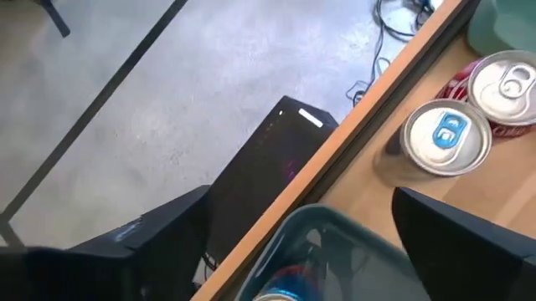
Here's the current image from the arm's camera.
Would a leftward sideways sweep of the gripper, in the camera's view, be the direction that could clip the blue-tabbed can at 446,136?
Answer: no
When adding a border on one side to centre the blue-tabbed can at 446,136, which side is left without a border, right or left?
Answer: left
If a printer prints this photo starting from its top edge, which of the blue-tabbed can at 446,136 or the red can at 507,84 gets printed first?
Answer: the red can
Are both of these false from the camera's view: 'the red can at 507,84 is right of the gripper' and 'the gripper is left of the red can at 507,84'?
Answer: no
